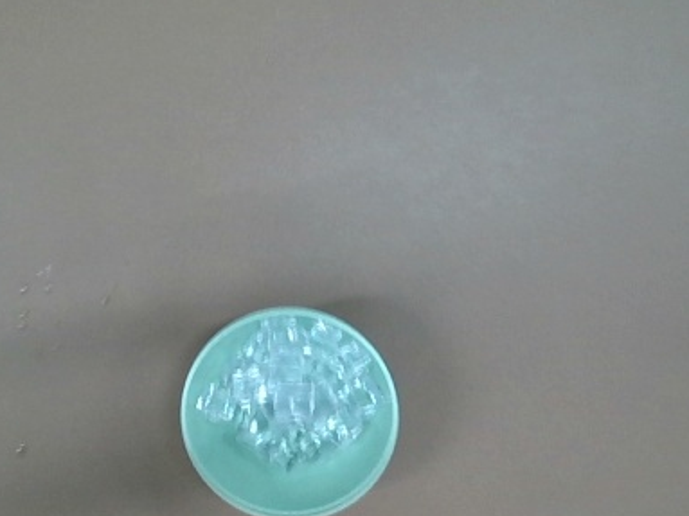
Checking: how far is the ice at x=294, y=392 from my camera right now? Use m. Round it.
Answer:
About 0.45m
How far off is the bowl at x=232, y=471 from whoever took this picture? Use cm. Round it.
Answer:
About 44cm
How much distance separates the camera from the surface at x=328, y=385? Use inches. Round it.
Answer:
About 18in
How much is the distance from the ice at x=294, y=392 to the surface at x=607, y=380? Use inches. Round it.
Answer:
About 9in
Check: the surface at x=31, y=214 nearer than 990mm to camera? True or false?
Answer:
True
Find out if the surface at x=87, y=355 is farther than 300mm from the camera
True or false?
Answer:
True
